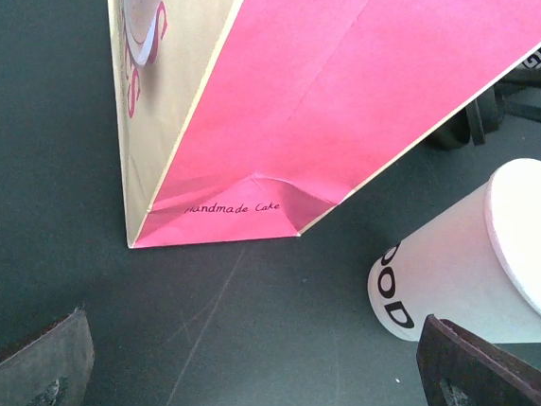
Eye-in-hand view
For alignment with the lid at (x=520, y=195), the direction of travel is right.
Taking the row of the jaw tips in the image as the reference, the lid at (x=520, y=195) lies above it.
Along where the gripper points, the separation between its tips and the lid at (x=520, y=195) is 8.3 centimeters.
